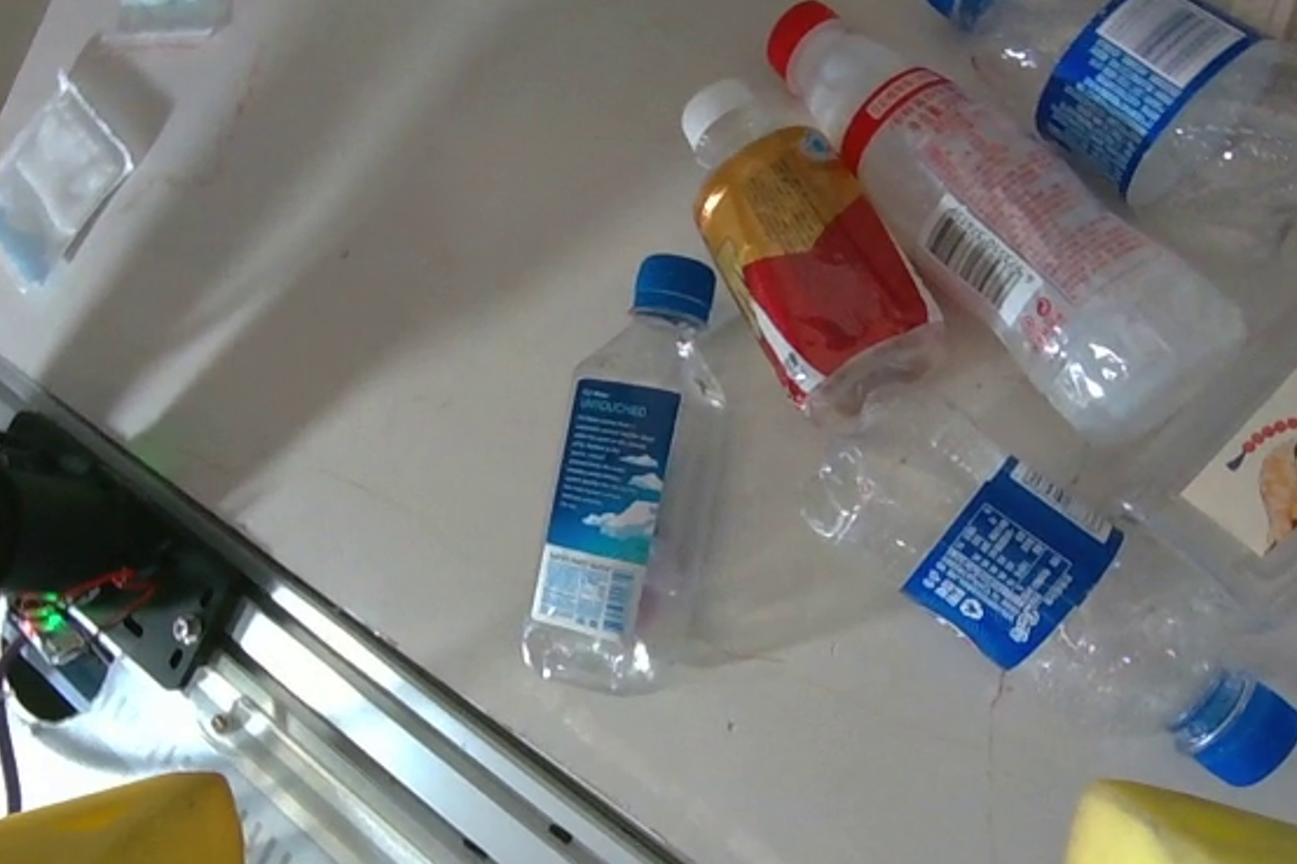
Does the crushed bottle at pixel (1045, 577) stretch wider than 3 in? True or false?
False

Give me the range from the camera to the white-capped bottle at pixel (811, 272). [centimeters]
30.4 cm

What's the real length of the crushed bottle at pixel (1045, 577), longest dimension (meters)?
0.155 m

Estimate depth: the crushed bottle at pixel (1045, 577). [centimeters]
26.6 cm

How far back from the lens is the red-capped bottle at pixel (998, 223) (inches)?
11.3 in

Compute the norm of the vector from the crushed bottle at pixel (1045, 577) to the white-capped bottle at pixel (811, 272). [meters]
0.121 m

